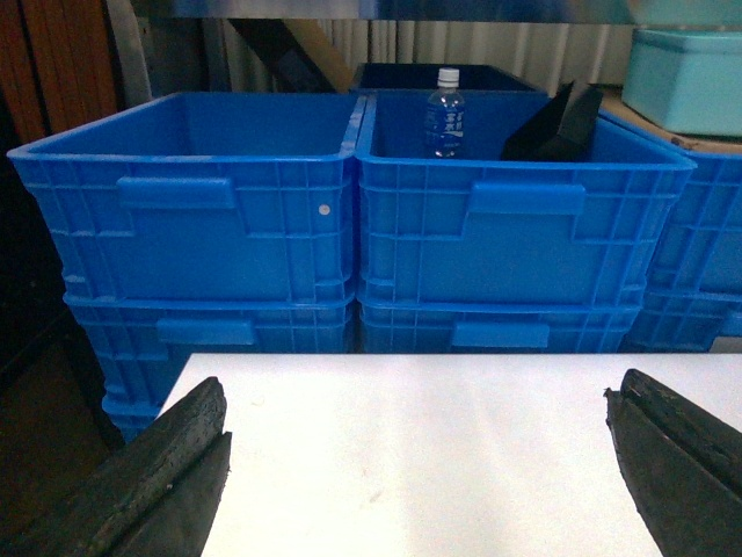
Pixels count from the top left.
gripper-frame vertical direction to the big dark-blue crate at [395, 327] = Down.
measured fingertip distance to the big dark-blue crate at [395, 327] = 16.3 inches.
